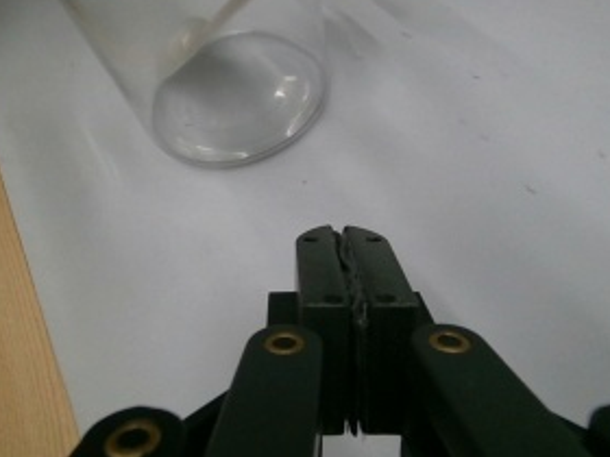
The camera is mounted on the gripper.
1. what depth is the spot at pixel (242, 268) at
approx. 15.8 cm
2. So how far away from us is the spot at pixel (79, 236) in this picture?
approx. 17.3 cm
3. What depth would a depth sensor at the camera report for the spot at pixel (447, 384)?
approx. 6.0 cm
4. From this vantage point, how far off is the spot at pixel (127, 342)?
approx. 15.1 cm
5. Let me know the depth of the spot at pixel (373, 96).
approx. 18.7 cm
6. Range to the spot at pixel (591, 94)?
approx. 17.3 cm
